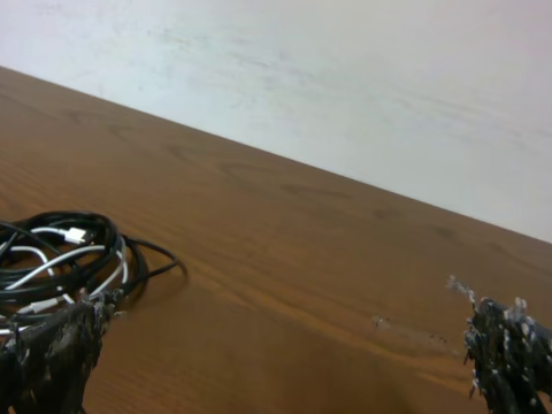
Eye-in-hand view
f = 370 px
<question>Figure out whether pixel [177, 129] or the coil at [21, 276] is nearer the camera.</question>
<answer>coil at [21, 276]</answer>
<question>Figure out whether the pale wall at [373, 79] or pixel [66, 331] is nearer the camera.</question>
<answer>pixel [66, 331]</answer>
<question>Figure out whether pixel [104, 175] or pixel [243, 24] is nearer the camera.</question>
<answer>pixel [104, 175]</answer>
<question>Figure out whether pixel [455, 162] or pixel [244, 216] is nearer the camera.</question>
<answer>pixel [244, 216]</answer>
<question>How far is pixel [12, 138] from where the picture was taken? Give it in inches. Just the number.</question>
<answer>20.3</answer>
